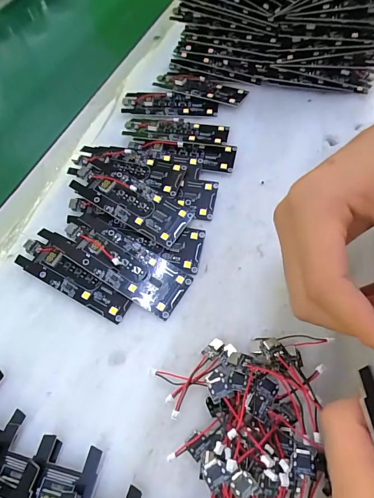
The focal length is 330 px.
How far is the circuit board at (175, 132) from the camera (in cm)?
32.5
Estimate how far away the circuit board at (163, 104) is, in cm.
35.2
